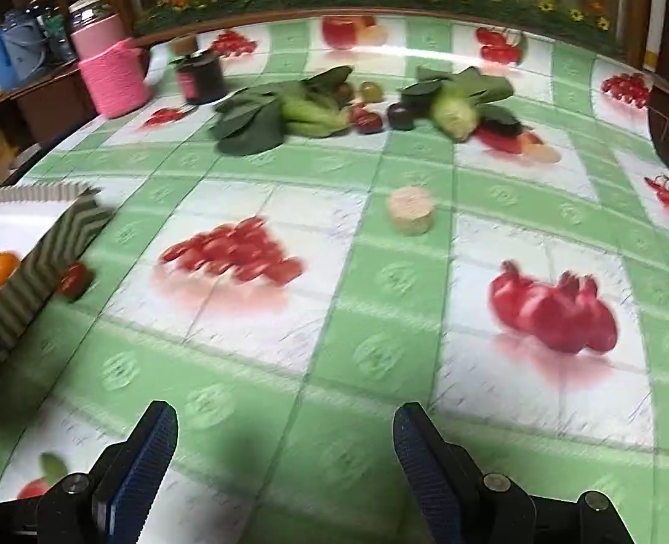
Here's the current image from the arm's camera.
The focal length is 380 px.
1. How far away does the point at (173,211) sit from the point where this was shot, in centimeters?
I'd estimate 26.4 cm.
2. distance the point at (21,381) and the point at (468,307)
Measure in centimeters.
About 26.4 cm.
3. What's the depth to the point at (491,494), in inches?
2.7 in or so.
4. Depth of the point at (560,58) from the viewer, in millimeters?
Its depth is about 369 mm.
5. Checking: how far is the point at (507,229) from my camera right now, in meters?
I'd estimate 0.235 m.
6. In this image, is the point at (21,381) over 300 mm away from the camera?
No.
